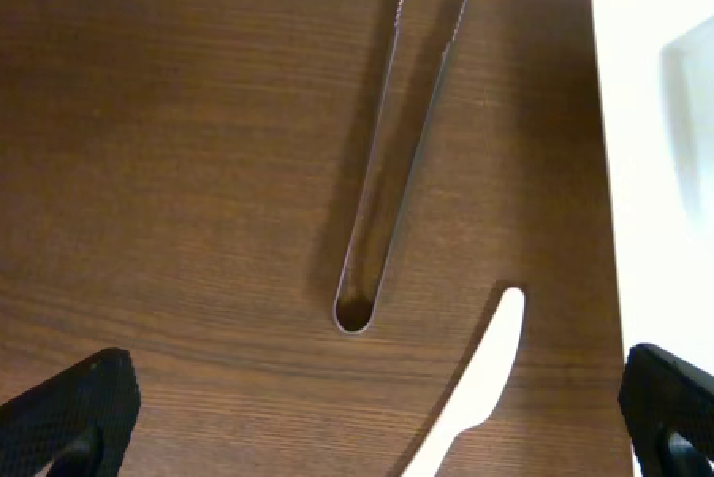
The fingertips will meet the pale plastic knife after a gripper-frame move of 4.9 cm right, 14.6 cm down and 12.8 cm forward.
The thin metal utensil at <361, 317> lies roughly 19.3 cm from the fingertips.
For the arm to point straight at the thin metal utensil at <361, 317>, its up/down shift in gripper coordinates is 11.5 cm down.
